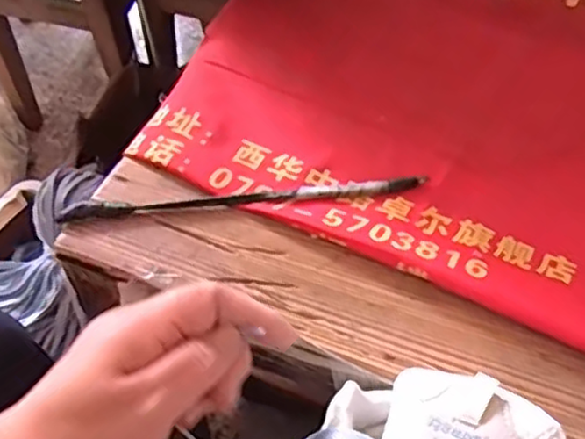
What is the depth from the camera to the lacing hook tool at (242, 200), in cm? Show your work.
Edges: (63, 214), (423, 184)
Physical size across the line of sight: about 23.1 cm
Size in the image = sqrt((423 - 63)^2 + (214 - 184)^2) = 361 px
Focal length: about 680 px
Distance from the camera = focal length * physical size / size in the image = 680 * 23.1 / 361 = 43.5 cm
